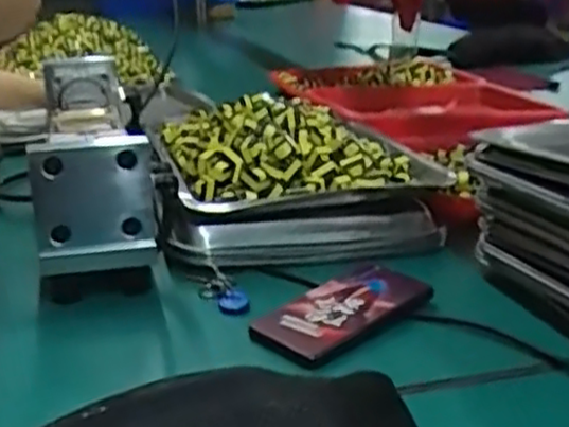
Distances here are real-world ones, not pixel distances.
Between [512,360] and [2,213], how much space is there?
1.970ft

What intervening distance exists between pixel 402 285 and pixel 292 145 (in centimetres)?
21.5

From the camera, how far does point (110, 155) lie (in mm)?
622

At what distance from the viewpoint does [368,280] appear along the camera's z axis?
0.668 metres

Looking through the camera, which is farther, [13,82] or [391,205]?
[13,82]

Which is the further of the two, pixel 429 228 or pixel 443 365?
pixel 429 228

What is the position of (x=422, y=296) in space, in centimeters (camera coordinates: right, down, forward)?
(11.7, 7.1, 65.9)

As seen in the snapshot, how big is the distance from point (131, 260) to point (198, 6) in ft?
6.447

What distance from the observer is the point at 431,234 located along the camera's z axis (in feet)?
2.570

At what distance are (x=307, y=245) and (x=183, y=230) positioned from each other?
0.412 ft

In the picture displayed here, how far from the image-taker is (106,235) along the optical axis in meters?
0.659

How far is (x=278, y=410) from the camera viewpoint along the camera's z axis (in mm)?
401

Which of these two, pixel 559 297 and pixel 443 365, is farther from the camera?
pixel 559 297

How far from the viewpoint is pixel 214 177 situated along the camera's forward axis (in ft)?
2.619

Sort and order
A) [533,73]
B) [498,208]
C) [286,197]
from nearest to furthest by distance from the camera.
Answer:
[498,208] < [286,197] < [533,73]

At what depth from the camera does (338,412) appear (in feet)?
1.367

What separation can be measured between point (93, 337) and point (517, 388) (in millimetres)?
342

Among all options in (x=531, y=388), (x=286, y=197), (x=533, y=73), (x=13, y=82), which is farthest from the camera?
(x=533, y=73)

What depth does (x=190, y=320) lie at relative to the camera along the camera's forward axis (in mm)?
655

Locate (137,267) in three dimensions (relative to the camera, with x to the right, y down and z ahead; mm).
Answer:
(-133, 49, 674)

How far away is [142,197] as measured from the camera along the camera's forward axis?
68.1cm

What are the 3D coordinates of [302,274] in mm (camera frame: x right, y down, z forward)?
(17, 61, 749)

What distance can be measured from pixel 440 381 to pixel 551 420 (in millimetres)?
79
